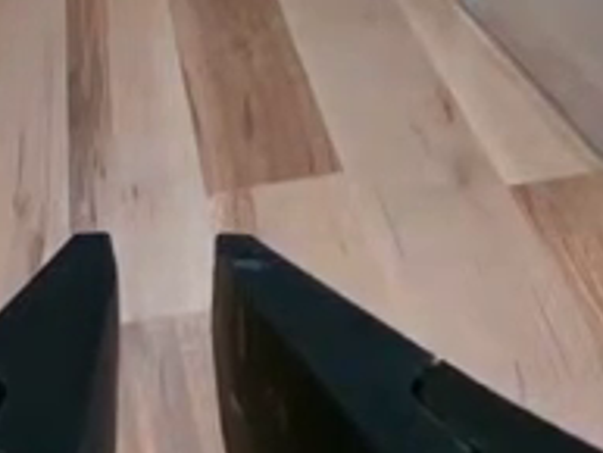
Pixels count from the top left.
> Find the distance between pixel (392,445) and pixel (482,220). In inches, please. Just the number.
9.8
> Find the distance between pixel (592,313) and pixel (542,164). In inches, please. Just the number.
2.4
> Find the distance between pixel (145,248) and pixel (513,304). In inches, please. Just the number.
4.1
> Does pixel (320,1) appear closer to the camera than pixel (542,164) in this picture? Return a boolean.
False
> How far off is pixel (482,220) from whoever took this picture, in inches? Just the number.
12.3
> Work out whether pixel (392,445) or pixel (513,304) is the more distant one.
pixel (513,304)
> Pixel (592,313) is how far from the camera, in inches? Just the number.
11.2
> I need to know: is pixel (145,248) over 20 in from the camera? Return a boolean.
False
